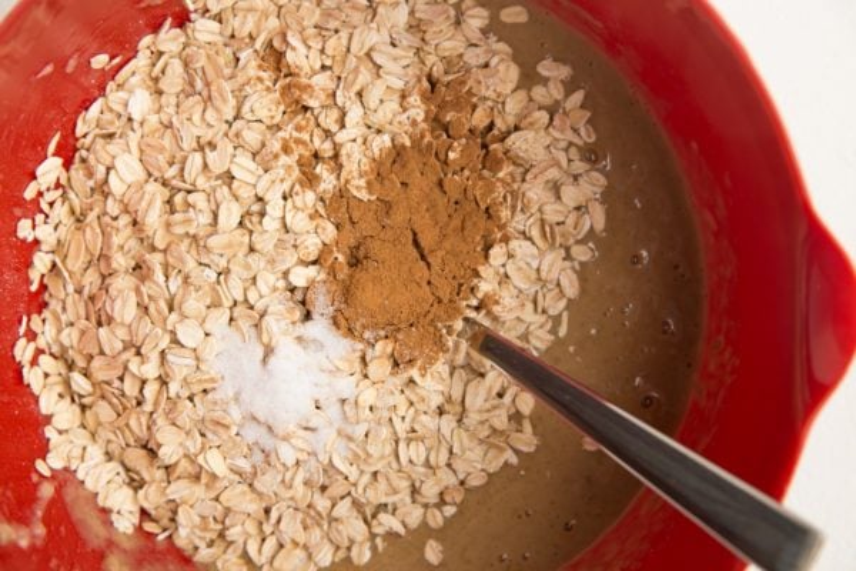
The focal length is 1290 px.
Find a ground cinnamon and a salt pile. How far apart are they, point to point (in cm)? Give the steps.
Ground cinnamon: pixel (417, 233), depth ≈ 36.8 cm
Salt pile: pixel (286, 384), depth ≈ 36.8 cm
Difference in the image plane ≈ 5.7 cm
Depth difference = 36.8 − 36.8 = 0.0 cm
Total distance = √(difference in the image plane² + depth difference²) = √(5.7² + 0.0²) = 5.7 cm
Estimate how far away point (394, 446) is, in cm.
37.8
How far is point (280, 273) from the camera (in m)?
0.374
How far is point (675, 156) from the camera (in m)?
0.388
